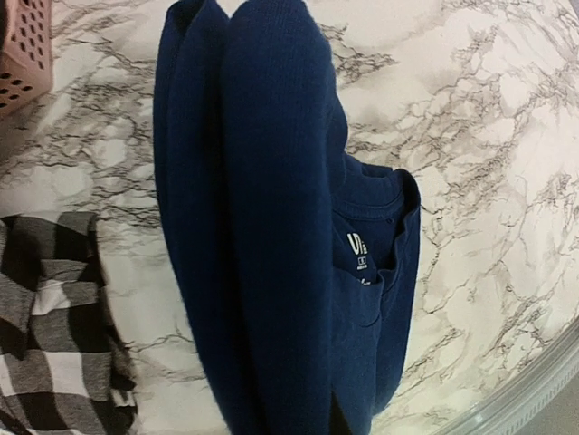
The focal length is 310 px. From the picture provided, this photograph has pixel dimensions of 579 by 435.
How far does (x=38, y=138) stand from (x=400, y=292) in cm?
31.5

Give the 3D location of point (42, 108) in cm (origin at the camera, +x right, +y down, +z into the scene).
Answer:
(-21.7, -9.9, 18.6)

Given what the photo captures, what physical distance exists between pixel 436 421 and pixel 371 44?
1.278ft

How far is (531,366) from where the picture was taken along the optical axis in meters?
0.292

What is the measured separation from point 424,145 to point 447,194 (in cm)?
4.9

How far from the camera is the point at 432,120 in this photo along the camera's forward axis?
0.252 meters

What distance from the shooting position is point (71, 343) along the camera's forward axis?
16.2 centimetres

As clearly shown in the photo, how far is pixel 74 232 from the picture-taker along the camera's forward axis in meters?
0.179

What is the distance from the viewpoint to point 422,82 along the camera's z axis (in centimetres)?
25.0

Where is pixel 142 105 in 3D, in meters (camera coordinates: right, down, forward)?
(-0.119, -0.092, 0.205)

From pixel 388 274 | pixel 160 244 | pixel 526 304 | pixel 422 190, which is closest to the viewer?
pixel 388 274

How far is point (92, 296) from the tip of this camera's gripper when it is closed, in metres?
0.159

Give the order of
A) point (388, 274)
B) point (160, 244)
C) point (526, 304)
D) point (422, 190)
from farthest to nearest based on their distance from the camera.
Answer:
point (526, 304) → point (422, 190) → point (160, 244) → point (388, 274)

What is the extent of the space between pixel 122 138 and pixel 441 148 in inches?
10.75

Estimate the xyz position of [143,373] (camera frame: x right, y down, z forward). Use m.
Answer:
(-0.124, 0.122, 0.207)

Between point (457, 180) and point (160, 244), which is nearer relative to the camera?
point (160, 244)

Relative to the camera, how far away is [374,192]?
190 mm

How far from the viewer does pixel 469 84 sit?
26.3cm

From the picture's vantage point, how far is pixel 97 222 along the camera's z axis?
20.0cm

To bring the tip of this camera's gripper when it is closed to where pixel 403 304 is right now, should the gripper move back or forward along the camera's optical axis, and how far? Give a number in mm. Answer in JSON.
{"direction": "forward", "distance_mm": 114}

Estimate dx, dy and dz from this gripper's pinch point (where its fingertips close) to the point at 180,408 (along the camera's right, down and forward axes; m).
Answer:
(-0.098, 0.102, 0.120)

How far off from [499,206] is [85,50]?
0.424 meters

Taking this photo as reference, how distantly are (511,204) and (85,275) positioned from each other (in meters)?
0.394

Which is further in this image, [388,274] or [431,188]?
[431,188]

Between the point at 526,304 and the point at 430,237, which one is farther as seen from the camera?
the point at 526,304

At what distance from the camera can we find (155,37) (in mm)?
204

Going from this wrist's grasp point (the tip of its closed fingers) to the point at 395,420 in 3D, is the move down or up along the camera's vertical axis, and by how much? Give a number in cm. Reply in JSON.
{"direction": "down", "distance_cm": 14.4}
